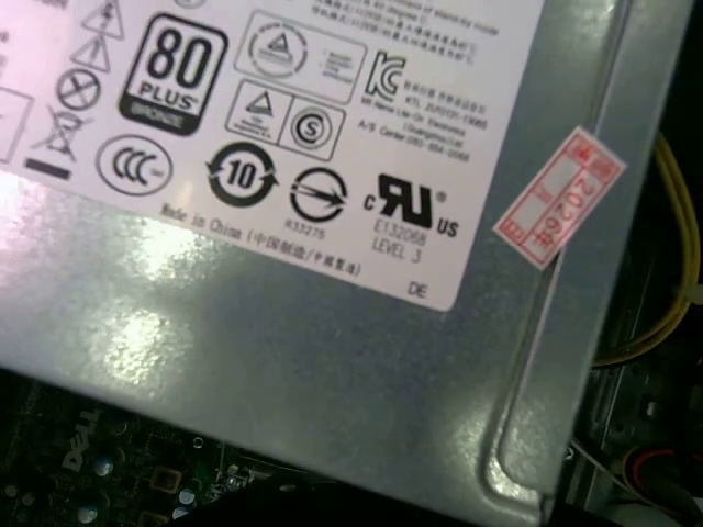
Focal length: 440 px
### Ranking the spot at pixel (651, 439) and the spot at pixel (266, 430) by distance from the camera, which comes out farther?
The spot at pixel (651, 439)

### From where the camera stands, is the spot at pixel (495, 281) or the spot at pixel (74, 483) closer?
The spot at pixel (495, 281)

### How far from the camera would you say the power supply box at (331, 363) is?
Roughly 45 millimeters

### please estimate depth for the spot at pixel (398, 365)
Roughly 45 millimeters

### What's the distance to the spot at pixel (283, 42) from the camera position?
Roughly 47 millimeters

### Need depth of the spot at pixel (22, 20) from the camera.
Roughly 46 millimeters

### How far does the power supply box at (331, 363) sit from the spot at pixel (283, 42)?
Roughly 35 millimeters

